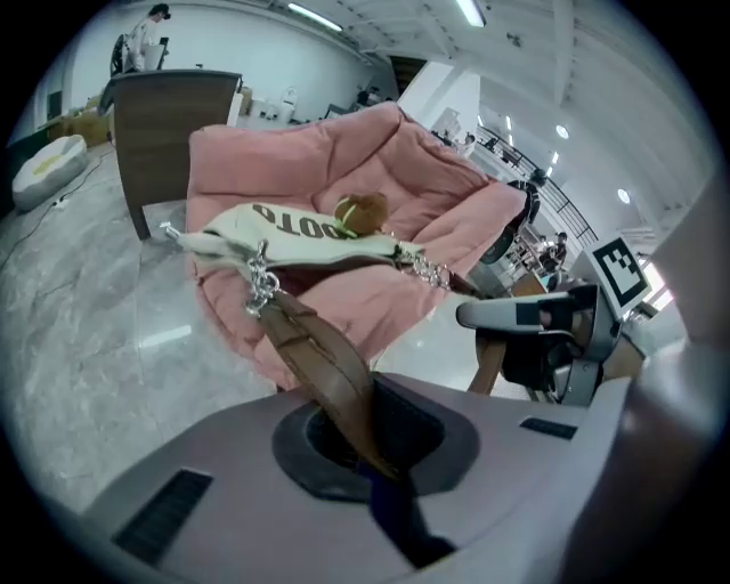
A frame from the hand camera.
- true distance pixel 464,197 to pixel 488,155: 7532mm
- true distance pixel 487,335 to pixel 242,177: 549mm
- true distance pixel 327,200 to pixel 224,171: 312mm
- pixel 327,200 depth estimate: 517mm
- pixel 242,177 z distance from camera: 321mm
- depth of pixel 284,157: 369mm
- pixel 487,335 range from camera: 130mm
